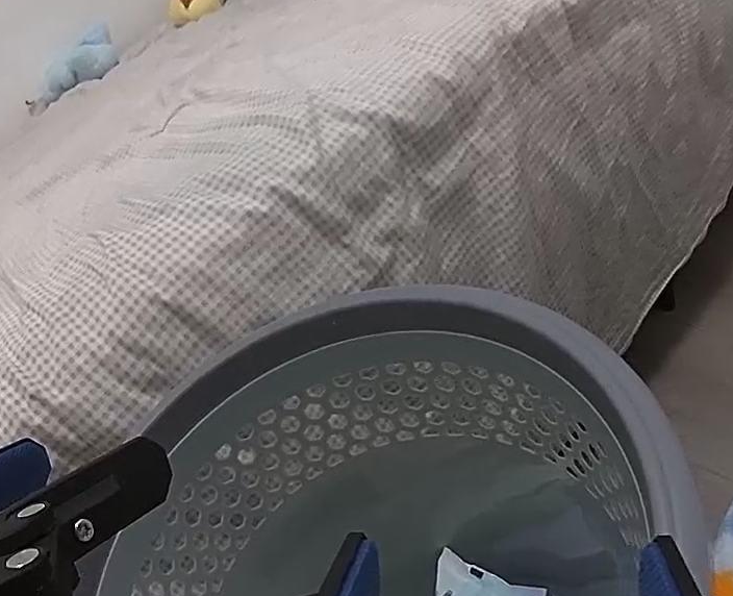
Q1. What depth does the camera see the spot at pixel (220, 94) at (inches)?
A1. Approximately 21.2in.

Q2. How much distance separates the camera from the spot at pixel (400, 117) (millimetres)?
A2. Approximately 424mm.

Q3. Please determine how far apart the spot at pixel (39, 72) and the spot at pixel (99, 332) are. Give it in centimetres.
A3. Approximately 149.2cm.

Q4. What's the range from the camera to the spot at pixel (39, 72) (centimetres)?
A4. Approximately 148.1cm.

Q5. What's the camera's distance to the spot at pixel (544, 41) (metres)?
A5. Approximately 0.484m.

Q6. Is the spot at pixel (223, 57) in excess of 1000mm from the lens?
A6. No.

